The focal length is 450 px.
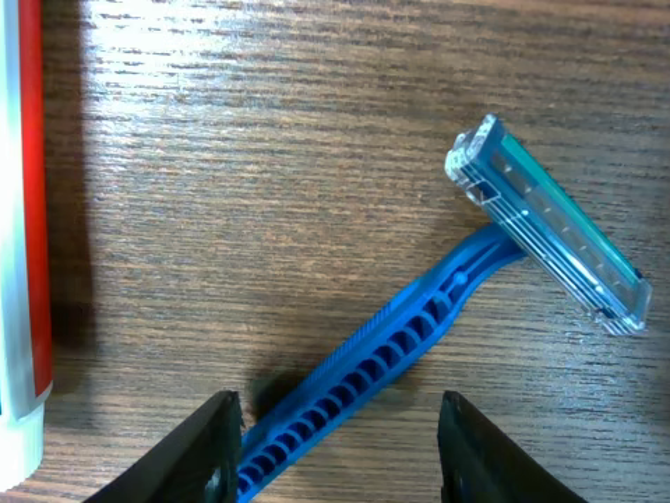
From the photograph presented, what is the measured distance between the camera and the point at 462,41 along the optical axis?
0.074 metres

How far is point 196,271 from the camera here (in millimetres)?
93

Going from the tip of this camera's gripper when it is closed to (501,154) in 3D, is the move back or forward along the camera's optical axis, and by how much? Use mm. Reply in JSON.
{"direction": "back", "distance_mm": 31}

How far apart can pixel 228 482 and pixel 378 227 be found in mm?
56

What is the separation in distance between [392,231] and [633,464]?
8.7 centimetres

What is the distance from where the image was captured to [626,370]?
0.324ft

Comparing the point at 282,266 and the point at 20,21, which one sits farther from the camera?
the point at 282,266

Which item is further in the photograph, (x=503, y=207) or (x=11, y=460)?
(x=11, y=460)

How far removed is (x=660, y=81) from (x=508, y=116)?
0.085 feet

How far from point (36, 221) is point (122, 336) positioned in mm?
32

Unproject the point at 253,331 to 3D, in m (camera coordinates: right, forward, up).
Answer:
(-0.017, 0.098, -0.017)

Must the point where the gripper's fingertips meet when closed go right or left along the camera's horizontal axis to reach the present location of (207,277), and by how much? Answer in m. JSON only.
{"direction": "left", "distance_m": 0.027}

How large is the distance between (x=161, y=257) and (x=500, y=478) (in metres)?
0.072

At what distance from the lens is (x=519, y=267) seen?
3.54 inches

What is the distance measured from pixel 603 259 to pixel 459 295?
0.082ft

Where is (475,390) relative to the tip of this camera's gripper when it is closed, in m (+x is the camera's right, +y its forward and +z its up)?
(0.031, 0.007, 0.002)

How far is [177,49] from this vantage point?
76 millimetres

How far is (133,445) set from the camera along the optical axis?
0.112m

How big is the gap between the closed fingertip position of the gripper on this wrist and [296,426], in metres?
0.010

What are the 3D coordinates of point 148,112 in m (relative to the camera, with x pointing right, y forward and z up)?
(-0.033, 0.080, 0.025)

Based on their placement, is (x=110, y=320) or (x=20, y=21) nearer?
(x=20, y=21)

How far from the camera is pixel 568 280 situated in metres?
0.073

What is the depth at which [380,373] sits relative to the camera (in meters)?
0.090

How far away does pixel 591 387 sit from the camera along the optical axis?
0.101 m

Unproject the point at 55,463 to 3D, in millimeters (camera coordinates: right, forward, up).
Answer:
(-71, 116, -54)
